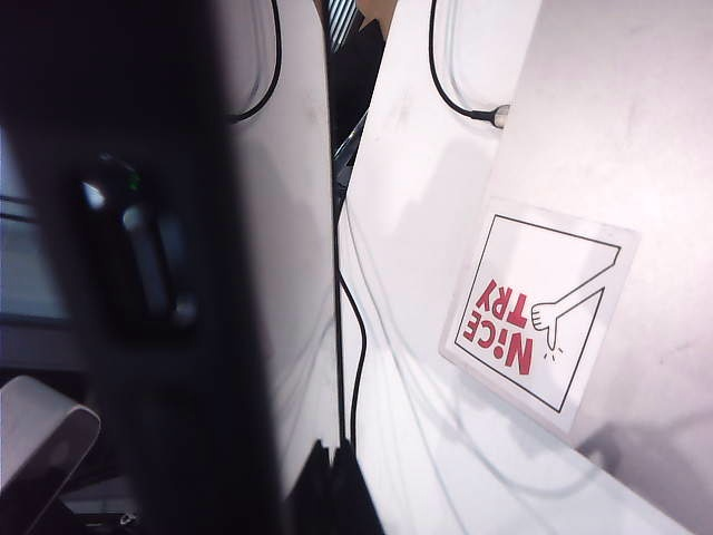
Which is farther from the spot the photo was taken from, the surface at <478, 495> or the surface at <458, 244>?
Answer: The surface at <458, 244>.
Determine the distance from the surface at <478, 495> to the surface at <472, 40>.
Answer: Around 28.7 centimeters.
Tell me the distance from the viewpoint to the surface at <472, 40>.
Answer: Around 34.7 centimeters.
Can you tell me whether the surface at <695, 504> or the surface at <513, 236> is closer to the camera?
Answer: The surface at <695, 504>.
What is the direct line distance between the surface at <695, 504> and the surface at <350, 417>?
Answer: Around 26.6 centimeters.
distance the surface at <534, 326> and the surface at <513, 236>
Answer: Around 4.8 centimeters.
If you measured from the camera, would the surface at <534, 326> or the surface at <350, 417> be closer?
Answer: The surface at <534, 326>.
